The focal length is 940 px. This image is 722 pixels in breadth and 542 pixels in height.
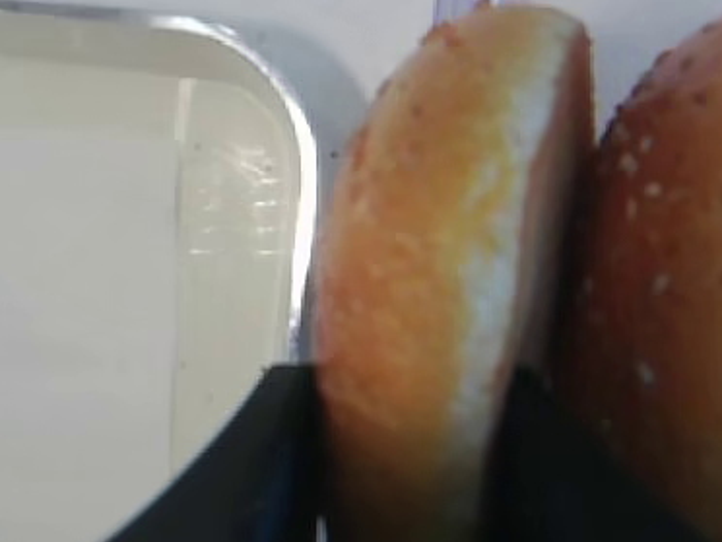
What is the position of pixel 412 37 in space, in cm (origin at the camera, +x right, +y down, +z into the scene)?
(1.1, -4.8, 19.5)

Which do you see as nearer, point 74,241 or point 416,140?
point 416,140

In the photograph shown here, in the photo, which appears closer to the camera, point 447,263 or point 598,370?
point 447,263

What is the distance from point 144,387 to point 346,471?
0.387 feet

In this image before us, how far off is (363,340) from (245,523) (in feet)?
0.08

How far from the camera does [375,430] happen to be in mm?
100

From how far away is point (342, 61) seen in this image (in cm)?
19.8

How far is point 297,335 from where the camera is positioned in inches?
7.90

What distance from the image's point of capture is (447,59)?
10.7 centimetres

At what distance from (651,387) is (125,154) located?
0.443ft

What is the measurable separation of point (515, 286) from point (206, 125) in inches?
4.82

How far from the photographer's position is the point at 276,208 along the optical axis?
0.667ft

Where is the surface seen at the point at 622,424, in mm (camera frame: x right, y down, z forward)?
(32, 19, 114)

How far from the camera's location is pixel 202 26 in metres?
0.19

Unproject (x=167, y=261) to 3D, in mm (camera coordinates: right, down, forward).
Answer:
(-42, -2, 209)

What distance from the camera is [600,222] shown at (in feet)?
0.40

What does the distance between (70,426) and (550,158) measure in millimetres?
152

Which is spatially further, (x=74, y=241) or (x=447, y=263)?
(x=74, y=241)

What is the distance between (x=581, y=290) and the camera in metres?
0.12

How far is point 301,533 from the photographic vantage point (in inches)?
4.21

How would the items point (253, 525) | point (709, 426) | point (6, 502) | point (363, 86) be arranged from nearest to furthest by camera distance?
point (253, 525)
point (709, 426)
point (363, 86)
point (6, 502)

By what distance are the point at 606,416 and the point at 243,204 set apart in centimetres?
10.9

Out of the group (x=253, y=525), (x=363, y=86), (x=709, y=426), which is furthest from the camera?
(x=363, y=86)
